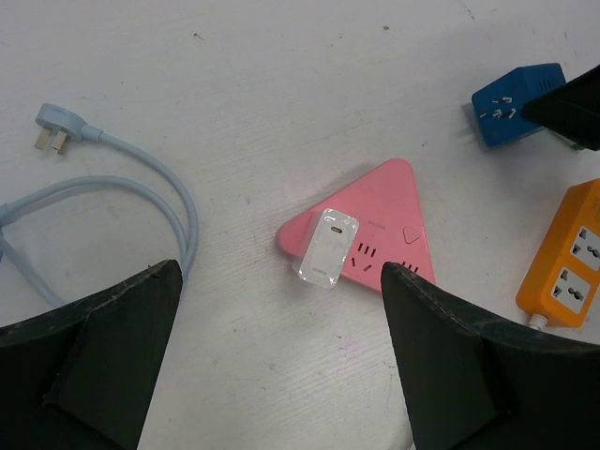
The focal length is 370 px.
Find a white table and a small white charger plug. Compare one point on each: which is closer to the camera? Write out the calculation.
White table: at (282, 76), depth: about 37.8 cm
Small white charger plug: at (327, 247), depth: about 26.2 cm
Compare the depths: 26.2 < 37.8
Answer: small white charger plug
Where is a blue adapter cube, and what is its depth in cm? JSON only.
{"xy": [511, 102], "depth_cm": 35.0}
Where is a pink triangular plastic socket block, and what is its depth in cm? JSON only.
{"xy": [380, 211], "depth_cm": 32.2}
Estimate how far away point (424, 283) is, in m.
0.115
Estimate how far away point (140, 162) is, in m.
0.339
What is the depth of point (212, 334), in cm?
32.1
